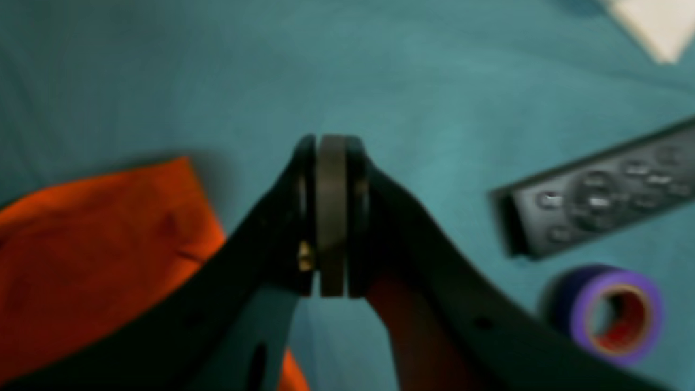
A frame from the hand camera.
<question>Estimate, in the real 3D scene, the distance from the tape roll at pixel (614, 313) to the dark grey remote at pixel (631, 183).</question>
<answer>About 73 mm.</answer>
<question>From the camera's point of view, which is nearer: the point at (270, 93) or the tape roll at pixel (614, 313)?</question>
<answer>The point at (270, 93).</answer>
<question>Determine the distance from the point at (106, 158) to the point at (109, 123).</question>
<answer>About 16 mm.</answer>
